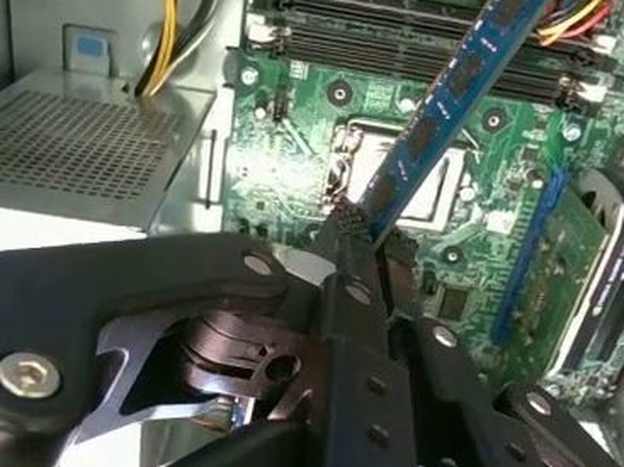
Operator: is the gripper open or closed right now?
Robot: It's closed on a blue memory stick.
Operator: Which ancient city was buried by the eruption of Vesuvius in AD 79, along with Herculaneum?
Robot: Pompeii was buried along with Herculaneum.
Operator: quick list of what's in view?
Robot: Gripper, RAM stick, motherboard, memory slots, CPU socket, wires, perforated metal case
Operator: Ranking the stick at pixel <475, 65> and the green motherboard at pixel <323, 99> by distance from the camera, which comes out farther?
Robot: green motherboard
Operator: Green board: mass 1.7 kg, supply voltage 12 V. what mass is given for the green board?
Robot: 1.7 kg
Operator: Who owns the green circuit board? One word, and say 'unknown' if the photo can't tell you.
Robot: Unknown
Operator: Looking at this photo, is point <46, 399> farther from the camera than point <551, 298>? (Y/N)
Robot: N
